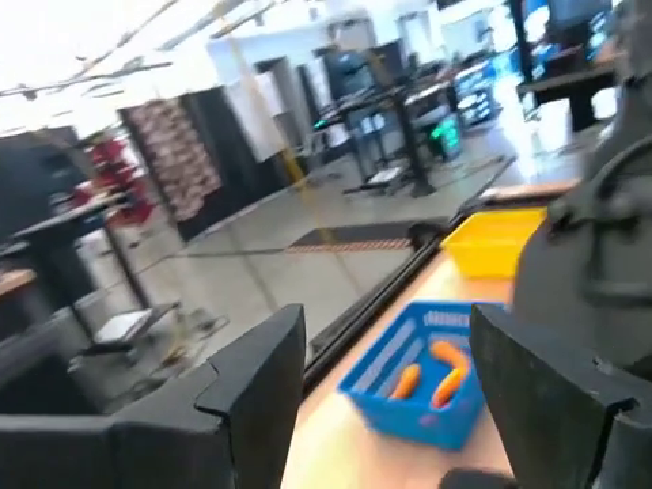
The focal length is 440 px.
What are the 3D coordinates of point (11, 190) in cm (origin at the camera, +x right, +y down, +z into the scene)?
(-239.8, -40.9, 350.6)

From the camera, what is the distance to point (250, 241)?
4690 millimetres

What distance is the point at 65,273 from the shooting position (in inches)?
131.17

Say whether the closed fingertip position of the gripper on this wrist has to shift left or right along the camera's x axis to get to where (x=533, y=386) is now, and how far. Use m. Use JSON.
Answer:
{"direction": "right", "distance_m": 0.020}

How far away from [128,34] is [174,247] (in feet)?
7.475

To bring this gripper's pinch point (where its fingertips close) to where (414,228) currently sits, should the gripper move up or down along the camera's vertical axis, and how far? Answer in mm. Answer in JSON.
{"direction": "up", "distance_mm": 49}

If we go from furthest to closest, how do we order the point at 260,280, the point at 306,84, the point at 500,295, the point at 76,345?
the point at 306,84, the point at 260,280, the point at 76,345, the point at 500,295

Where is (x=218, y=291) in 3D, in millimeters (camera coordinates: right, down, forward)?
(-866, 380, 3618)

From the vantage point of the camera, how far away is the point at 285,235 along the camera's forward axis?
14.348 ft

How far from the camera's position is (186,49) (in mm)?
4984

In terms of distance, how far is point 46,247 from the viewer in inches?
121.34

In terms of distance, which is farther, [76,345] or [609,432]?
[76,345]

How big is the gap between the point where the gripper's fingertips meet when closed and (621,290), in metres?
0.109

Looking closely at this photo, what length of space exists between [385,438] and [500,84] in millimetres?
5146

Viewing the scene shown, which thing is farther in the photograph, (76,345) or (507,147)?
(507,147)

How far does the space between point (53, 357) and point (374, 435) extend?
252.9 centimetres

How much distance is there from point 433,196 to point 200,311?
222.3 centimetres

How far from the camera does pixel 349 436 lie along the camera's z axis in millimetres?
408

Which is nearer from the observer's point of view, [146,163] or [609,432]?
[609,432]

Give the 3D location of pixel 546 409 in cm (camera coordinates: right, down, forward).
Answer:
(3.8, 2.9, 7.4)

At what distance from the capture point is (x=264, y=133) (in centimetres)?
538.2

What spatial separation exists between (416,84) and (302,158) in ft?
5.206

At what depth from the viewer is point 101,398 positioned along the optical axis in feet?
8.436

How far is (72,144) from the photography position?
3.956 metres

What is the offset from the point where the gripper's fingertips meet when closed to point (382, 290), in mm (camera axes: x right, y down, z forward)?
(65, 46, 523)

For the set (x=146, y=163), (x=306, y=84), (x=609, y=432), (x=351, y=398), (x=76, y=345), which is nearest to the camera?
(x=609, y=432)

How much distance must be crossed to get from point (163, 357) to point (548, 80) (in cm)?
255.0
